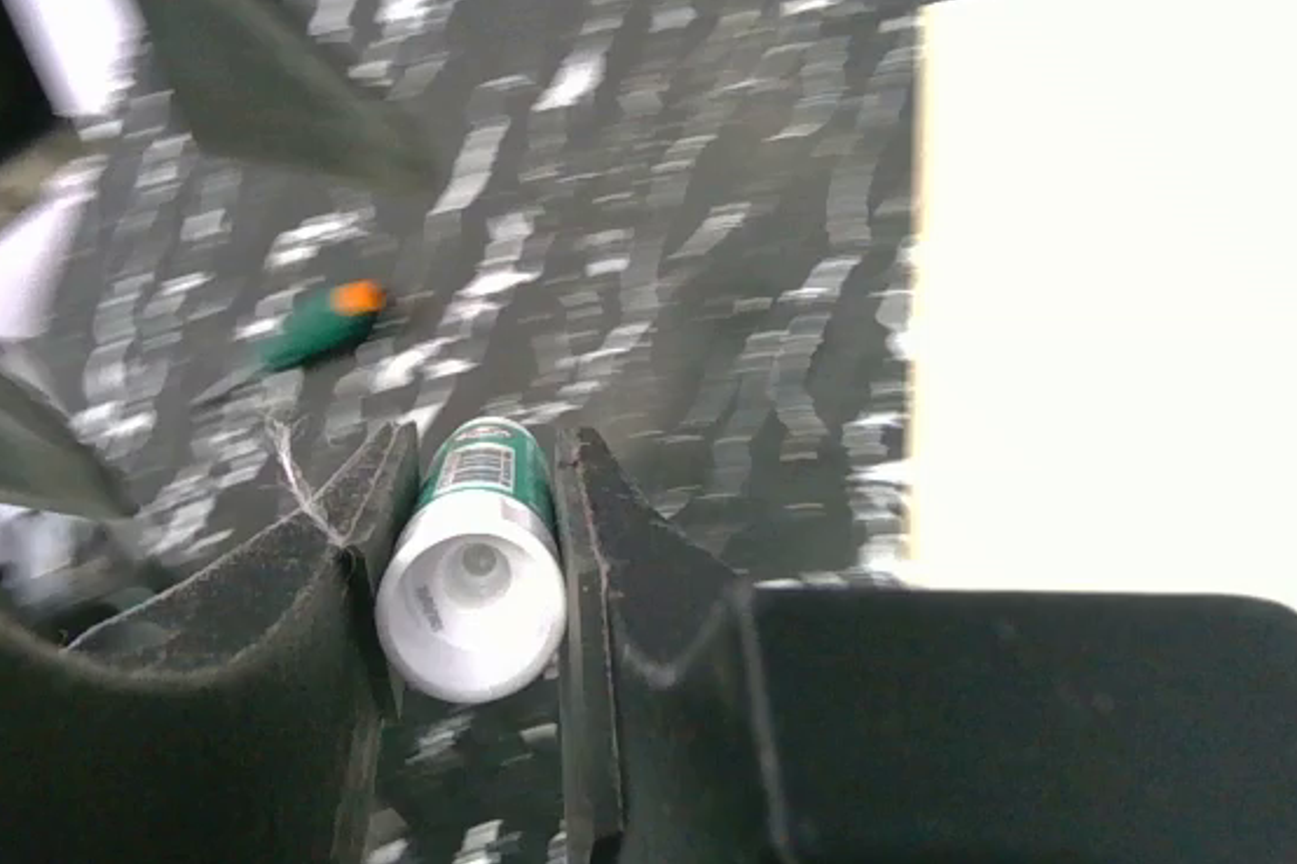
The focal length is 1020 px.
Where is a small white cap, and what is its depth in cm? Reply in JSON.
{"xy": [471, 595], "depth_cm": 10.7}
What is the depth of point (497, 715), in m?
0.45
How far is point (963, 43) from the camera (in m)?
0.34
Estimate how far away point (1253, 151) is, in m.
0.29
